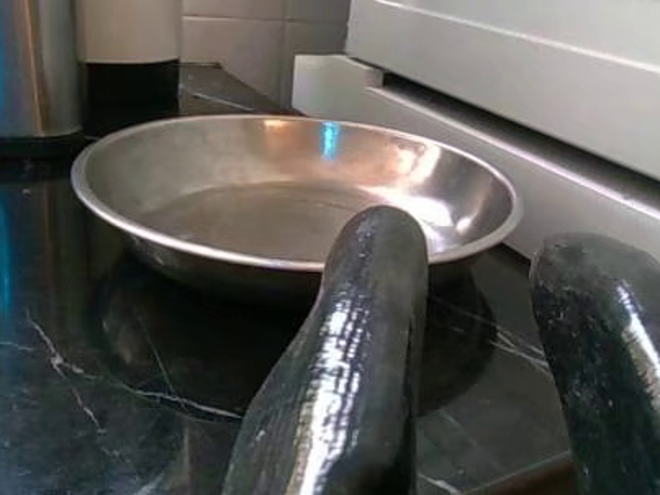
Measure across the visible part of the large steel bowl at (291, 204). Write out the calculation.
Actual size ≈ 16.7 cm
Edge pixels: (84, 204), (519, 204)
Size in pixels = 519 - 84 = 435 px
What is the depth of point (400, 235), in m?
0.088
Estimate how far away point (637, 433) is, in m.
0.064
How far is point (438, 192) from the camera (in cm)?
33.5
